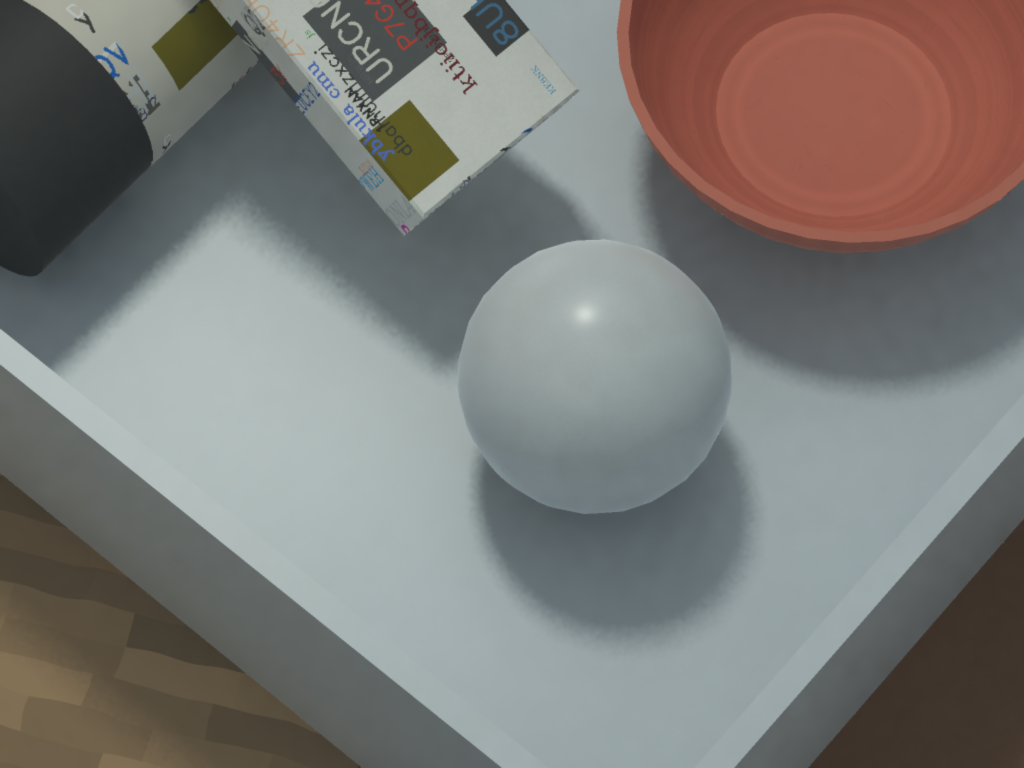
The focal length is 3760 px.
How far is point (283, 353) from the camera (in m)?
0.955
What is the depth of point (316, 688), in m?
0.886
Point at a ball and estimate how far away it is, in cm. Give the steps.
Position in the image: (594, 376)
Opposite edges: (458, 377), (730, 377)
Size in pixels = 730 - 458 = 272 px
True size ≈ 6.5 cm
Distance from the camera = focal length × true size / size in pixels = 3760 × 6.5 / 272 = 89.9 cm
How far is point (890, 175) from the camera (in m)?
0.976
